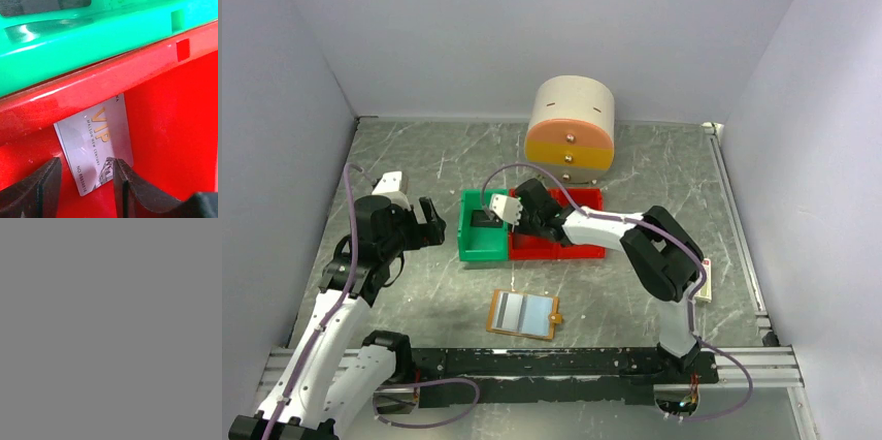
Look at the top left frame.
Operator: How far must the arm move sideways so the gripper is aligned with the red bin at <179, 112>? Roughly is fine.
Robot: The left/right gap between the gripper fingers and the red bin at <179, 112> measures 49 millimetres right.
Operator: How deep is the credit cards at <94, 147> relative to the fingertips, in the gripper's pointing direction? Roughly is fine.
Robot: The approach-axis offset between the TCP and the credit cards at <94, 147> is 17 millimetres.
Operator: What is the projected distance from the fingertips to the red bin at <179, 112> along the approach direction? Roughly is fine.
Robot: Counting only the direction the gripper points, the red bin at <179, 112> is ahead of the jaw tips by 7 millimetres.
